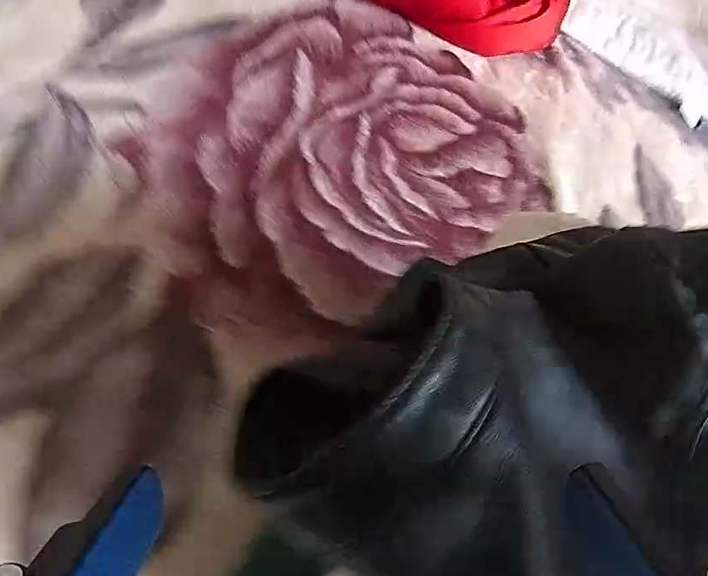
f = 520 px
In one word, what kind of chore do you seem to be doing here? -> Tidying
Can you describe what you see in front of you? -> A shiny black leather-like item with a round opening lies on a pale fabric printed with a large pink flower and greyish leaves. Something bright red and something white sit near the top of the view. The two blue and black tips of my gripper show at the bottom.
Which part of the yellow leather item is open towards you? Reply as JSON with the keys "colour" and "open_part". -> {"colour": "black, not yellow", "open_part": "a round, cuff-like opening"}
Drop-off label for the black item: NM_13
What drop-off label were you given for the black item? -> It's NM_13.
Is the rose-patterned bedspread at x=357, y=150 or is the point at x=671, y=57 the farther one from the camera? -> My answer is the point at x=671, y=57.
